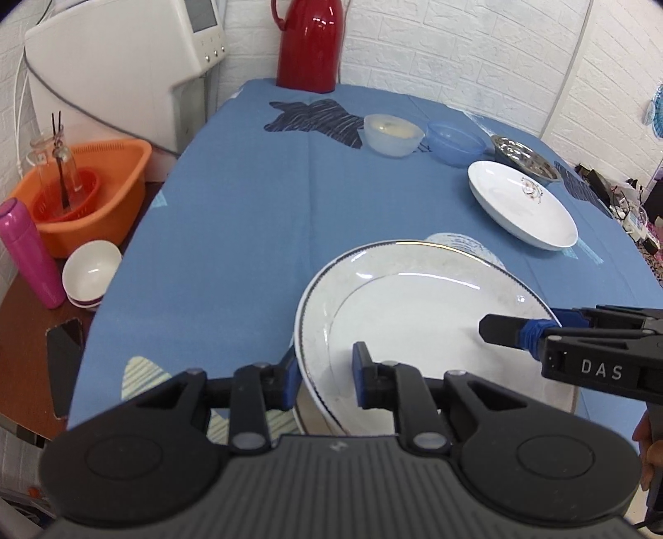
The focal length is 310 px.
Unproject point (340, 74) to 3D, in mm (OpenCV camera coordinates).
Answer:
(-5, -511, 671)

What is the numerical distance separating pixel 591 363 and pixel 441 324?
10.8 cm

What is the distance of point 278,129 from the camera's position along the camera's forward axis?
16.90 inches

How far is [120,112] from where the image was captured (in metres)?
0.445

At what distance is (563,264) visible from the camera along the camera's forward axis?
1.101 feet

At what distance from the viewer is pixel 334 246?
0.281m

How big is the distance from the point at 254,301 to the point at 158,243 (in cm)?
11.5

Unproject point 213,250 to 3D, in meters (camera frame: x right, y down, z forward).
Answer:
(-0.113, -0.022, 0.255)

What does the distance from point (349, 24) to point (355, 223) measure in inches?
24.05

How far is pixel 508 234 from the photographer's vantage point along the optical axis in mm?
349

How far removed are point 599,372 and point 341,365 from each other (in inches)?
5.12

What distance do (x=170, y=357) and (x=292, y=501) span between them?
182 mm

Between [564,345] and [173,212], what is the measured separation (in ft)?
1.097

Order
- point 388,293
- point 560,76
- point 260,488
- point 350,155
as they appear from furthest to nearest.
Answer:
point 560,76, point 350,155, point 388,293, point 260,488

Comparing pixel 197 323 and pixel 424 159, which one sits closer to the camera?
pixel 197 323

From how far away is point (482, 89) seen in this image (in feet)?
2.286

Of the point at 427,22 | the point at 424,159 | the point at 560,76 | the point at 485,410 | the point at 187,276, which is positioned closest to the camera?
the point at 485,410

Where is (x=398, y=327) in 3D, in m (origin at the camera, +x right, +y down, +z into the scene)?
(0.035, 0.033, 0.191)

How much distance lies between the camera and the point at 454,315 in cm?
20.2

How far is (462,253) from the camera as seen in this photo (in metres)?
0.209

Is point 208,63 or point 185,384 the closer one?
point 185,384

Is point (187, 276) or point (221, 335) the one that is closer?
point (221, 335)

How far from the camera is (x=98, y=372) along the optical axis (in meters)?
0.163
